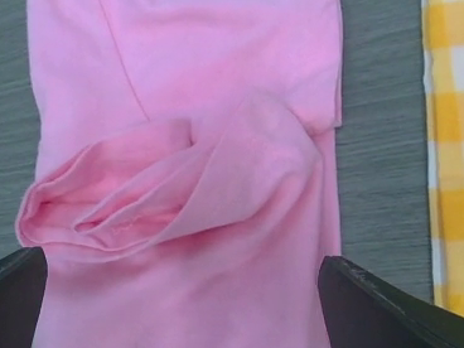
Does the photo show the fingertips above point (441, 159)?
No.
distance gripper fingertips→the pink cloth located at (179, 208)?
4.8 inches.
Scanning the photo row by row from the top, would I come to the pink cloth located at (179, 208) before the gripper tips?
Yes.
